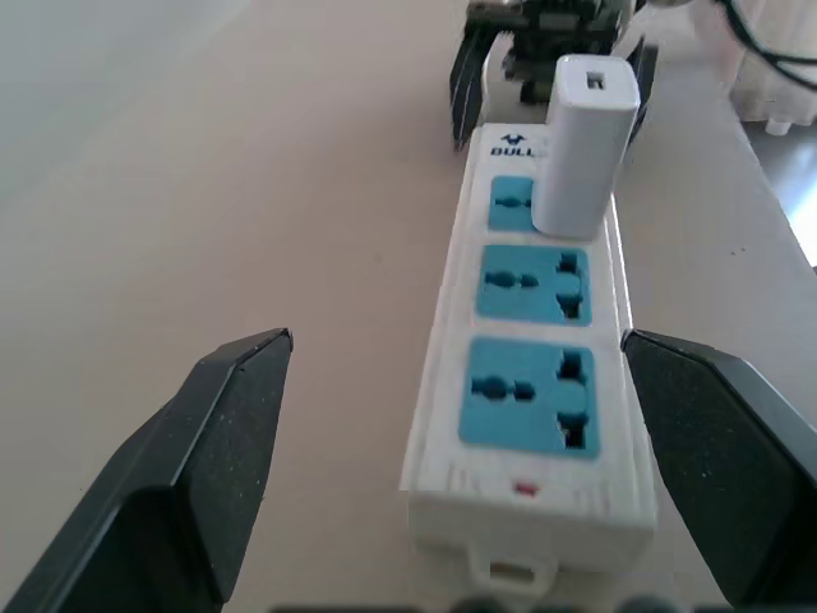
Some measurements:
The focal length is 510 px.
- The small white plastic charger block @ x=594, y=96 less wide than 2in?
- Yes.
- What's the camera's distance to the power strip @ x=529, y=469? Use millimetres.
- 110mm from the camera.
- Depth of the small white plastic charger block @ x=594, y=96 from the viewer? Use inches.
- 5.5in from the camera.
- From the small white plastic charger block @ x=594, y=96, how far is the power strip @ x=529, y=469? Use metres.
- Looks like 0.101m.
